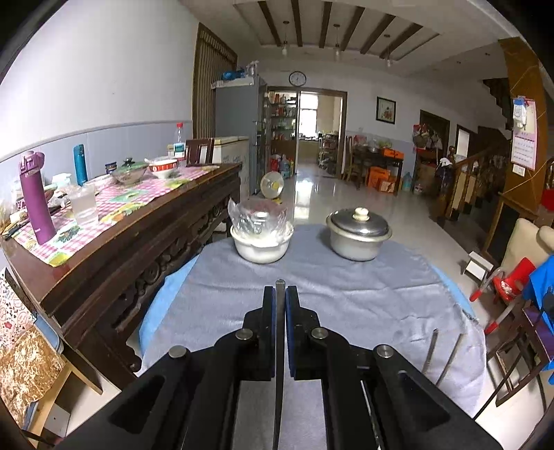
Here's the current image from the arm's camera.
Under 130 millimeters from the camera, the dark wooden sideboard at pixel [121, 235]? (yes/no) No.
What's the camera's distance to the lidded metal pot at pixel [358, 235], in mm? Roughly 580 millimeters.
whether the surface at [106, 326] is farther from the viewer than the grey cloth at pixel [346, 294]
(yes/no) No.
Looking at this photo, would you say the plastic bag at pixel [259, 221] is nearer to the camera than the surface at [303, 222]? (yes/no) Yes.
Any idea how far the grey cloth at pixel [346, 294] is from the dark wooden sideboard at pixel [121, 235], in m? Roughly 0.523 meters.
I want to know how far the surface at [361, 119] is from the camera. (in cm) Roughly 388.7 centimeters.
